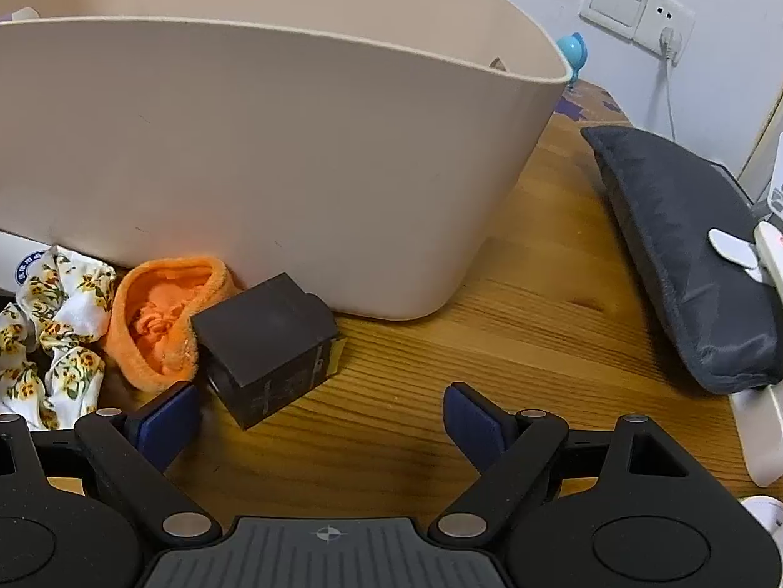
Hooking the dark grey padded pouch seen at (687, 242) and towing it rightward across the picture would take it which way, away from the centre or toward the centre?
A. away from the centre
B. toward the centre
A.
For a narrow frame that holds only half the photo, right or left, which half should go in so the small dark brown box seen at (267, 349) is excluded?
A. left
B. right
B.
